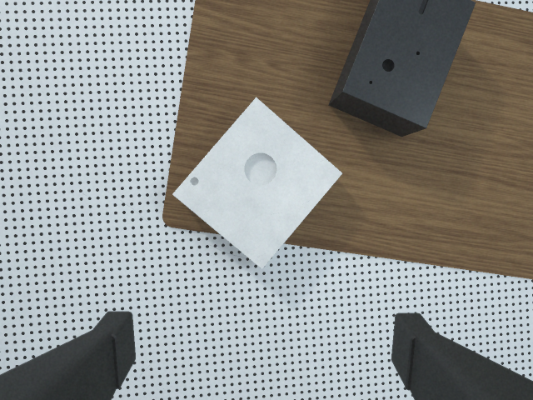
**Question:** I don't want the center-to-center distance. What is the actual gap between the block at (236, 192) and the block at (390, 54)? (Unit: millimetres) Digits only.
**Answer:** 67

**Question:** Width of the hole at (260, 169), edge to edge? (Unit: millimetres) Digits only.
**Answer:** 41

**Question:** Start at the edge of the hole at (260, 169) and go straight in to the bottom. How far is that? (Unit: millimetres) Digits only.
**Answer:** 6

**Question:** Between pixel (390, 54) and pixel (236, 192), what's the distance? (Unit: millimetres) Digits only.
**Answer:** 250

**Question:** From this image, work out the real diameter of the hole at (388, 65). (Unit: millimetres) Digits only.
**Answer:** 15

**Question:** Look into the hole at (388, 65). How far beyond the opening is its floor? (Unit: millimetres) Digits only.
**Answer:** 12

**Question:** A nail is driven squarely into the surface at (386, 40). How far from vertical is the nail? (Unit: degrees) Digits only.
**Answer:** 0

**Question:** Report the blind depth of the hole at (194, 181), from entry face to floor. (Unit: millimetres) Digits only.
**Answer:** 5

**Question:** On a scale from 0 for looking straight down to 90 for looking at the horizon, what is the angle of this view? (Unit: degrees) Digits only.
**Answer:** 5

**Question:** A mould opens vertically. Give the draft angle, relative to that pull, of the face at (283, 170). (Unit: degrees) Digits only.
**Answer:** 90

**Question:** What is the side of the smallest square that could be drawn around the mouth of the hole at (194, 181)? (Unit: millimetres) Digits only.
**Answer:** 10

